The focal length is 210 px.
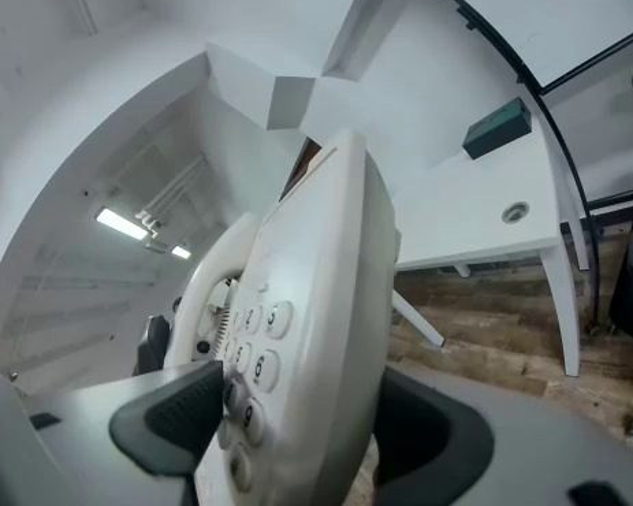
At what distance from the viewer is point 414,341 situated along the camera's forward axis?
1.136 m

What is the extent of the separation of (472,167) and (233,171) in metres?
2.568

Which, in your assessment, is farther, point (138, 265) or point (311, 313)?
point (138, 265)

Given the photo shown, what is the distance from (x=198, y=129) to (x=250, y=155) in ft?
2.870

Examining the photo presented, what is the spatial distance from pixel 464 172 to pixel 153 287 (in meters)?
6.287

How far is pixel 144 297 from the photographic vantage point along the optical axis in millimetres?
4242

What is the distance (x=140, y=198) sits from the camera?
2281mm

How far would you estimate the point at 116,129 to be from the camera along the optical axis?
2.222 ft

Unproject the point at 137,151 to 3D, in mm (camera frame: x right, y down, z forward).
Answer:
(-2000, -1215, 1723)

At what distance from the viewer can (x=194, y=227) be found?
439.4 centimetres

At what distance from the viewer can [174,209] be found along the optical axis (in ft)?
10.342

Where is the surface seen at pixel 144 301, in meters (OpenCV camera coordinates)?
(-4.440, 1.239, 4.185)

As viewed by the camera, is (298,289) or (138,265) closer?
(298,289)

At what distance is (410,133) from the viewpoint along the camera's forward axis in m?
0.864

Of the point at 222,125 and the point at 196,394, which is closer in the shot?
the point at 196,394

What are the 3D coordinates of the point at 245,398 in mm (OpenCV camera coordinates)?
(-34, 72, 84)

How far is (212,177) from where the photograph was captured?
307.2 centimetres

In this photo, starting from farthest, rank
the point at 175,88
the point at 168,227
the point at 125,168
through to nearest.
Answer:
the point at 168,227, the point at 125,168, the point at 175,88

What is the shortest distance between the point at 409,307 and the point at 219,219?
212.25 inches

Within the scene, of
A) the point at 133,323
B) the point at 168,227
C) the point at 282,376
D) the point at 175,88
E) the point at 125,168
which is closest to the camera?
the point at 282,376

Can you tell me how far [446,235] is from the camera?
1.748ft

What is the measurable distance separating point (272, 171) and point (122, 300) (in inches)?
199.63

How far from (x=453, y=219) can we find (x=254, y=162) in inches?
77.24
